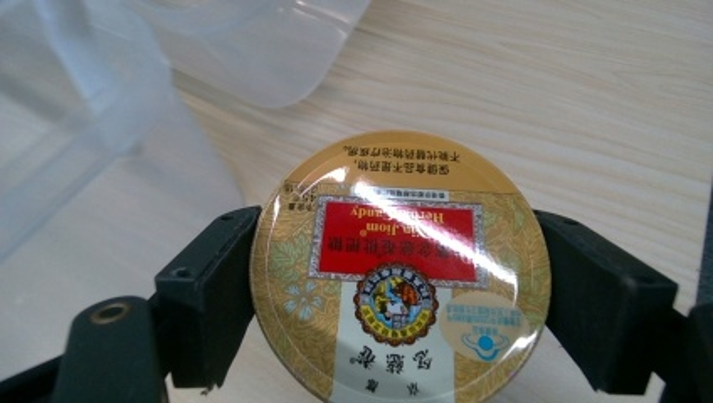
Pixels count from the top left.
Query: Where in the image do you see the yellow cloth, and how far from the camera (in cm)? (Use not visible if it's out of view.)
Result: not visible
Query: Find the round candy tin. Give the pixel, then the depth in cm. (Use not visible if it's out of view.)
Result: 402,269, 7.9 cm
